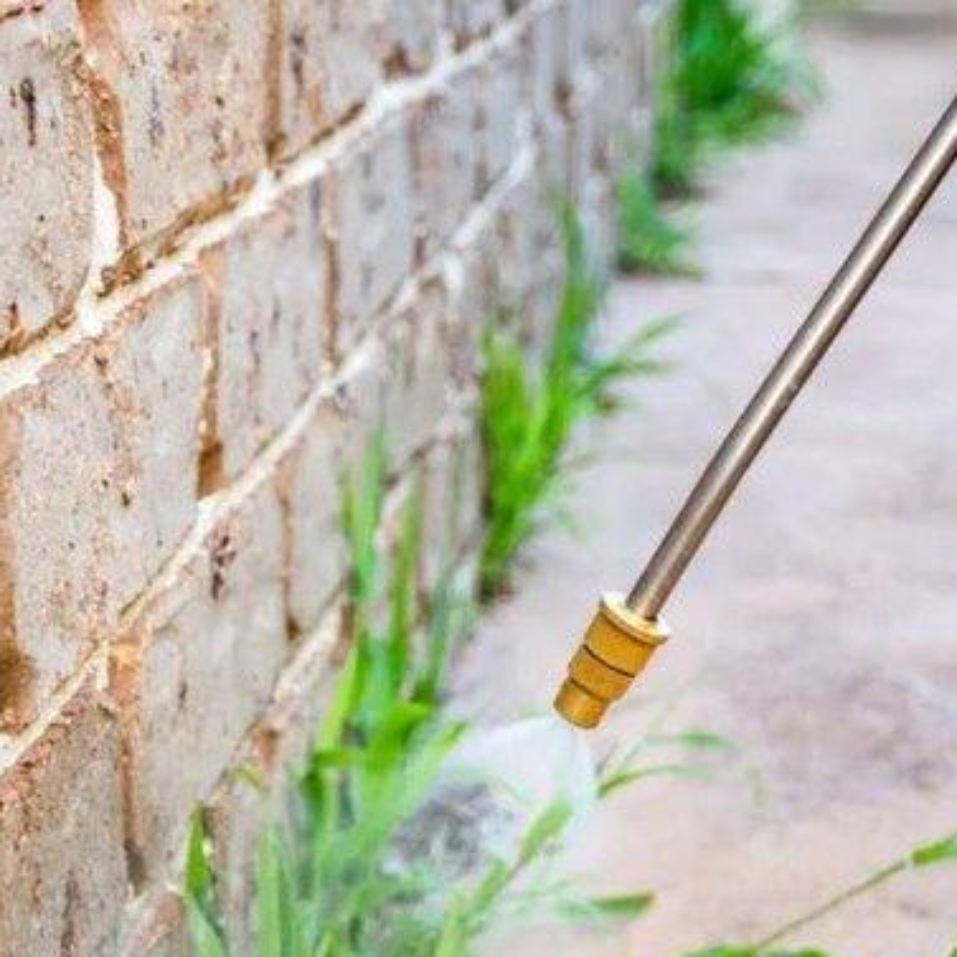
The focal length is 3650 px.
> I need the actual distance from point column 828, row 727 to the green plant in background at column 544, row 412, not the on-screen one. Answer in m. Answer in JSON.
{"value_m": 0.32}
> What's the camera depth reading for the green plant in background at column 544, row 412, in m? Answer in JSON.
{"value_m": 1.77}
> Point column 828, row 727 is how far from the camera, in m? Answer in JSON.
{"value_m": 1.52}
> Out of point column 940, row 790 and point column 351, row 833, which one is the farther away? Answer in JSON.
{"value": "point column 940, row 790"}
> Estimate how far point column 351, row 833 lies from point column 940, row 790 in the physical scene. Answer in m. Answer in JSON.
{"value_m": 0.32}
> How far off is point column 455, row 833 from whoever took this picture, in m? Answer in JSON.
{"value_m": 1.32}
